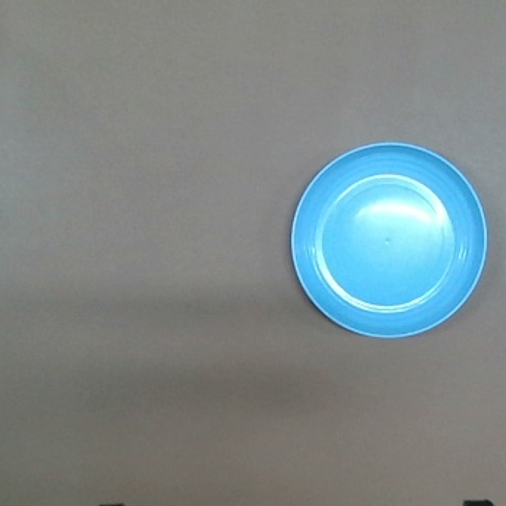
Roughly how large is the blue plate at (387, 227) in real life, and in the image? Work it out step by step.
Physical size ≈ 19.6 cm
Edge pixels: (345, 327), (432, 154)
Apparent size = √((432 − 345)² + (327 − 154)²) = 194 px
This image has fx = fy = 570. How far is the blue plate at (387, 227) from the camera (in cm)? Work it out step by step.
Distance = focal length × physical size / apparent size = 570 × 19.6 / 194 = 57.6 cm
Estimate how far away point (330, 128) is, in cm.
58.8
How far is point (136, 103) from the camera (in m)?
0.591
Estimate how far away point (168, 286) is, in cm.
61.4
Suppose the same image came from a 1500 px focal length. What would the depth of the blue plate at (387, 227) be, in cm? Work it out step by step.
Distance = focal length × physical size / apparent size = 1500 × 19.6 / 194 = 151.5 cm
